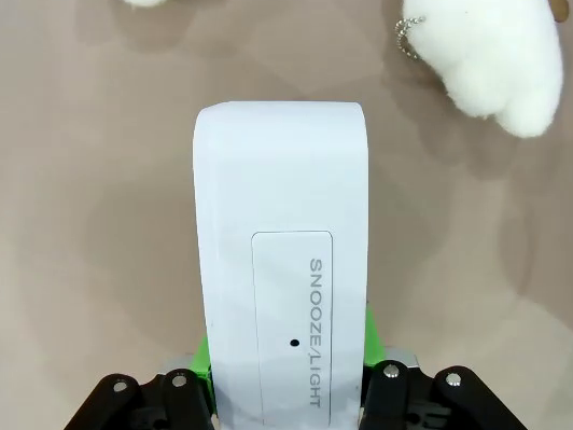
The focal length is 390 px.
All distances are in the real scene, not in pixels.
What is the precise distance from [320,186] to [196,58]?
10.2cm

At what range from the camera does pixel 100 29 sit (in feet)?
0.517

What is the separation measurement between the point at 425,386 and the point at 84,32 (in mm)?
204

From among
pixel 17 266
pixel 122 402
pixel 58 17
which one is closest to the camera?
pixel 122 402

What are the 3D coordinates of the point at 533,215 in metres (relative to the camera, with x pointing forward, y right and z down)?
(0.177, 0.130, -0.001)

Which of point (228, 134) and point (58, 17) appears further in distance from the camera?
point (58, 17)

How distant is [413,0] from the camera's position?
0.438 feet

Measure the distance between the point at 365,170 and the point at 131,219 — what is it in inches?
4.72

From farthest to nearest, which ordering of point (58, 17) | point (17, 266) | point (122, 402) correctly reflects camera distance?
point (17, 266) → point (58, 17) → point (122, 402)

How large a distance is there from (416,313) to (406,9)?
141 millimetres

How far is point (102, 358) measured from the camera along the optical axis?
0.610 feet

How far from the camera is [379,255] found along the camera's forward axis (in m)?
0.179

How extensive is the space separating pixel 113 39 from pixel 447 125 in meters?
0.162

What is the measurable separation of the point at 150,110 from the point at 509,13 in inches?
6.23

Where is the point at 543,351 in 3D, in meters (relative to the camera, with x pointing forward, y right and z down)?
(0.193, 0.157, 0.083)

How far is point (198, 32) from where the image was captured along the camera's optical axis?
0.160 metres

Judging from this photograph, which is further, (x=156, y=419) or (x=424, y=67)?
(x=424, y=67)

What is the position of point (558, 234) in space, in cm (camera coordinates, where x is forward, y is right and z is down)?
(18.0, 15.0, 1.0)

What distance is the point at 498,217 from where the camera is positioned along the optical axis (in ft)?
0.581

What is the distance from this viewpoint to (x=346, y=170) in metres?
0.097

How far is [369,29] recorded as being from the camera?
16.1 centimetres

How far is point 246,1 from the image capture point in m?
0.158
